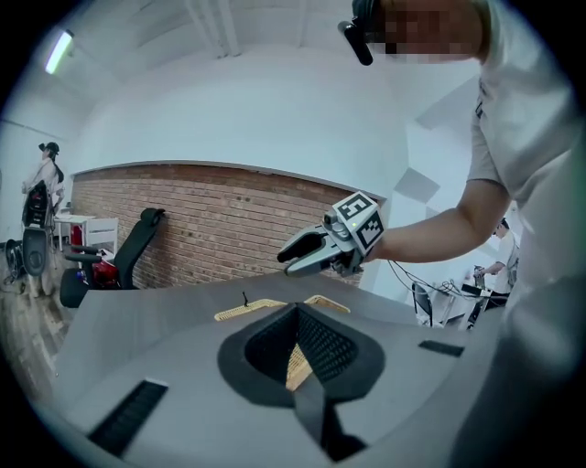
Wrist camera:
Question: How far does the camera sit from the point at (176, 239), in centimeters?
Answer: 101.0 cm

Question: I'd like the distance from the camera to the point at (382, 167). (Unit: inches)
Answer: 36.8 in

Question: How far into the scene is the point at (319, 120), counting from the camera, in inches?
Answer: 34.5 in

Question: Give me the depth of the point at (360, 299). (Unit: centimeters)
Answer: 65.1 cm

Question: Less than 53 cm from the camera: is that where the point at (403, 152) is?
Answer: nope

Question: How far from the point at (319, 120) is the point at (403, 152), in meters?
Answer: 0.676 m

